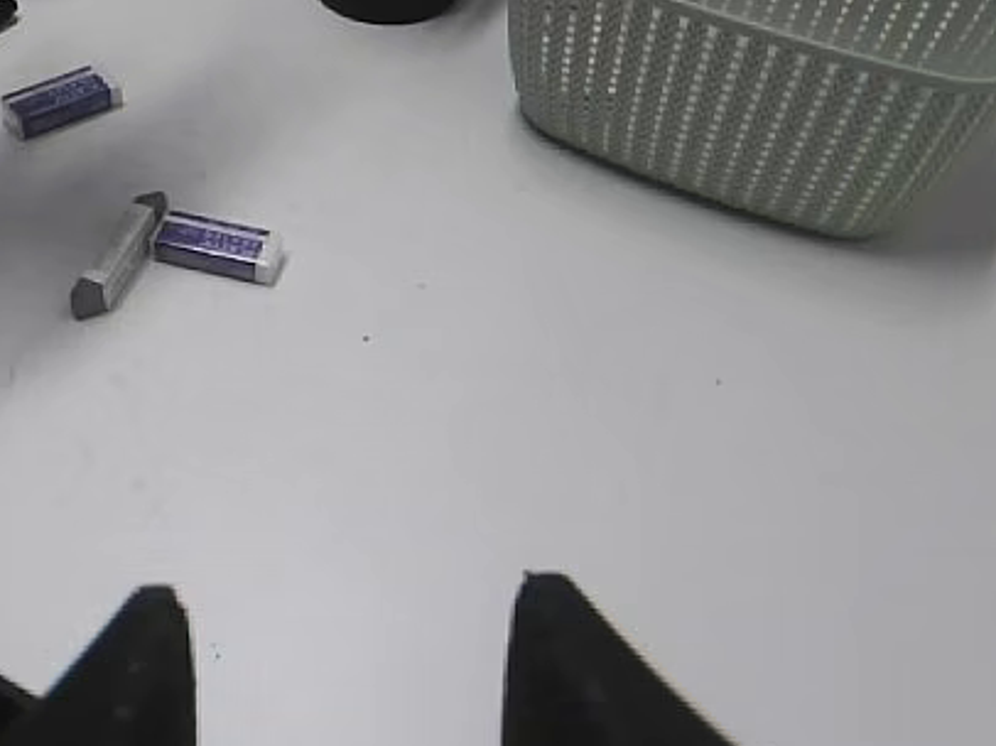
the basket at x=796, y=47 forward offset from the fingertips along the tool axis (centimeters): 34.1
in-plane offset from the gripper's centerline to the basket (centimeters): right: 16.2; up: 1.6
